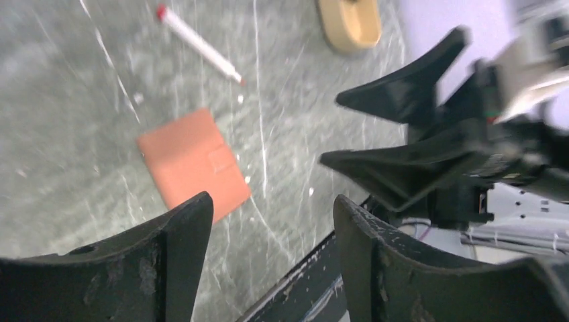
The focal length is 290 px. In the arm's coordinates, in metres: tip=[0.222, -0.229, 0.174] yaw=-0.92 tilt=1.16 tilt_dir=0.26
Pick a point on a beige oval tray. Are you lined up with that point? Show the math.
Beige oval tray: at (338, 17)
Going straight down, the gripper lands at: (168, 196)
Offset right in the picture ≈ 0.215 m
Offset up in the picture ≈ 0.258 m
Picture right, in the arm's axes = (cos(yaw), sin(yaw)) = (cos(-0.92), sin(-0.92)) = (0.606, -0.796)
Picture up, in the arm's axes = (-sin(yaw), cos(yaw)) = (0.796, 0.606)
Move = offset right · picture right + offset up · picture up = 0.215 · (0.606, -0.796) + 0.258 · (0.796, 0.606) = (0.336, -0.015) m
Target = tip + move = (0.222, -0.229) + (0.336, -0.015) = (0.558, -0.244) m
Length of the move = √(0.336² + (-0.015)²) = 0.336 m
Lined up (within 0.02 m)? 0.336 ≥ 0.02, so no
